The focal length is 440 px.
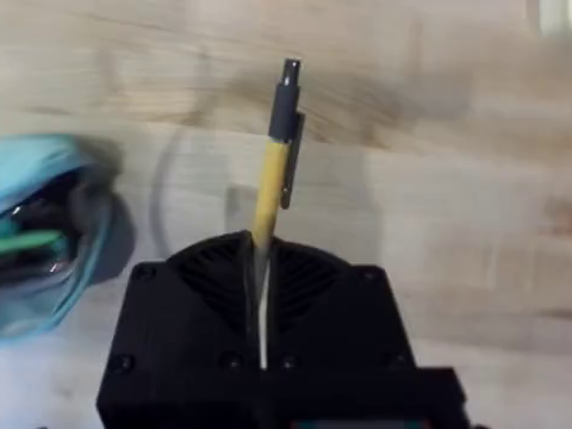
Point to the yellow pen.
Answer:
(273, 167)

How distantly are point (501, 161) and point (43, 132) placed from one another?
12.64 inches

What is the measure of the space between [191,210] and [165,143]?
5.0 centimetres

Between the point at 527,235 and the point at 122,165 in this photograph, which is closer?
the point at 122,165

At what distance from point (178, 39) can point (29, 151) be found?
0.121 metres

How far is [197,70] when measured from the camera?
0.291 m

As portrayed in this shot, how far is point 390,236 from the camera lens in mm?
323

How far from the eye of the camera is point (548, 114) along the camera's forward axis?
0.317m

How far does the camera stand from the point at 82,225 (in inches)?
10.41

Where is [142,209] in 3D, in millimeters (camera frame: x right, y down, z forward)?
(-102, -4, 304)

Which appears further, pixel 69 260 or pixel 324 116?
pixel 324 116

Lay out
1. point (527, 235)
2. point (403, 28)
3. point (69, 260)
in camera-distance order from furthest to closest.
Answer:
point (527, 235) > point (403, 28) > point (69, 260)

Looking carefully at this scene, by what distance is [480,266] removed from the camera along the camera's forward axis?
1.094 feet

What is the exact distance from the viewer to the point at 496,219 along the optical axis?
0.328 m

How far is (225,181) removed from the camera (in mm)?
306

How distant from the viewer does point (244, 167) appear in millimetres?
305

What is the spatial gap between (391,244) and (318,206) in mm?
61

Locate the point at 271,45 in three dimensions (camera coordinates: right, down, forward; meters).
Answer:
(-0.010, -0.114, 0.292)
